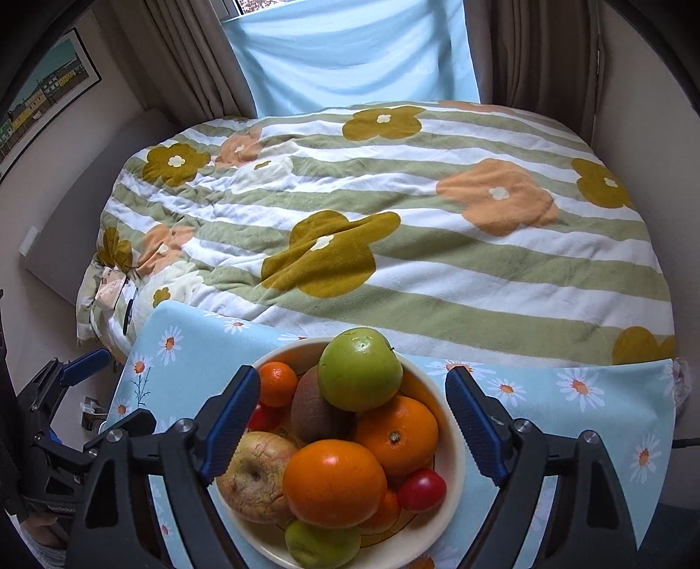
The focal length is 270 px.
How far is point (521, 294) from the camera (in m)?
0.403
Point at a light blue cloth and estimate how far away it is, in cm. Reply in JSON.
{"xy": [173, 384], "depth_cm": 26.3}
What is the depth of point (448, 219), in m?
0.481
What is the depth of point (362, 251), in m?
0.489
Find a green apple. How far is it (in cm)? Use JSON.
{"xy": [361, 372], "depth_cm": 15.3}
